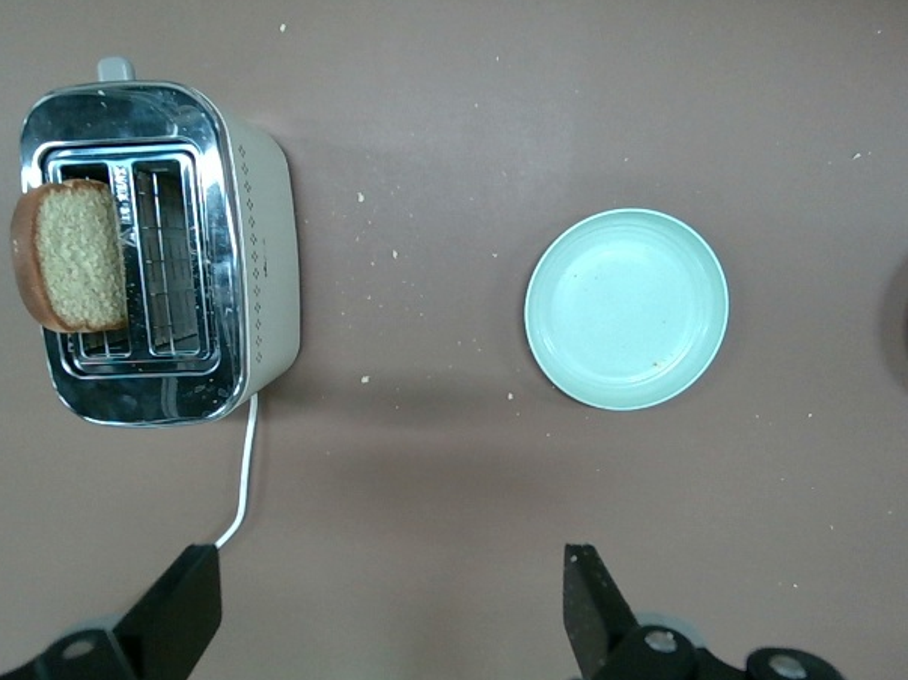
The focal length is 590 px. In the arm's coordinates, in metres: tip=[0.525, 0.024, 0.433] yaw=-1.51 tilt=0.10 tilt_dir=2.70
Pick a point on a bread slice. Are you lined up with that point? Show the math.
Bread slice: pixel (67, 247)
Spot straight below the gripper: (440, 323)
Error right in the picture ≈ -0.243 m
Error up in the picture ≈ 0.086 m
Picture right, in the arm's axes = (cos(yaw), sin(yaw)) = (cos(-1.51), sin(-1.51)) = (0.061, -0.998)
Picture up, in the arm's axes = (-sin(yaw), cos(yaw)) = (0.998, 0.061)
Move = error right × picture right + error up × picture up = -0.243 × (0.061, -0.998) + 0.086 × (0.998, 0.061) = (0.071, 0.248) m
Target = tip + move = (0.525, 0.024) + (0.071, 0.248) = (0.596, 0.272) m
Length of the move = √(0.071² + 0.248²) = 0.258 m
Lined up (within 0.02 m)? 0.258 ≥ 0.02, so no
